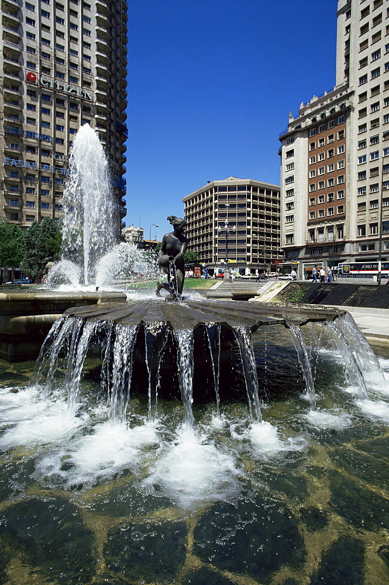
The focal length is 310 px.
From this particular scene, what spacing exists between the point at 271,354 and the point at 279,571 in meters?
6.38

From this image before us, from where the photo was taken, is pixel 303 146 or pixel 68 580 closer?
pixel 68 580

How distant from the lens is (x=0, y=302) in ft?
22.4

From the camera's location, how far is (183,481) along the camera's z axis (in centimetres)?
307

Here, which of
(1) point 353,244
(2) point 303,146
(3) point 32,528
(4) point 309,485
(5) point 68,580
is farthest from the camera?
(2) point 303,146

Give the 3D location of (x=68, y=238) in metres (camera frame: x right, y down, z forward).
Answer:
(-13.81, -5.91, 33.84)

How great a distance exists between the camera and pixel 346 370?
21.0 ft

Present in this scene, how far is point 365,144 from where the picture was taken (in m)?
43.2

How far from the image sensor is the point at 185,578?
208 centimetres

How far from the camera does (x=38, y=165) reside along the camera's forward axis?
4869 centimetres

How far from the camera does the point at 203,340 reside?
598 centimetres

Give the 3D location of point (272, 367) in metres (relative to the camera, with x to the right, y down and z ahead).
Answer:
(1.83, 1.74, 7.21)

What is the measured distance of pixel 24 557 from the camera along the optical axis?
88.1 inches

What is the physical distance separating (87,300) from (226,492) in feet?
19.5

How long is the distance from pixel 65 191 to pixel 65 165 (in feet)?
14.4

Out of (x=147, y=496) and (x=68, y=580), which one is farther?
(x=147, y=496)

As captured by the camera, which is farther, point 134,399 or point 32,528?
point 134,399

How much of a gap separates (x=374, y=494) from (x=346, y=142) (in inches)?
2112

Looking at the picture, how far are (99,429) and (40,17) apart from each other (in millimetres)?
66352

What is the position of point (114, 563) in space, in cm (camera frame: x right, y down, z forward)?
(-57, 193, 221)

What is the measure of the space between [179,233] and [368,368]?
525cm

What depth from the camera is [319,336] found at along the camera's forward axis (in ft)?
37.1

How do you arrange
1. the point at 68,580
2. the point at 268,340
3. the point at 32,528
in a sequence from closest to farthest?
the point at 68,580, the point at 32,528, the point at 268,340
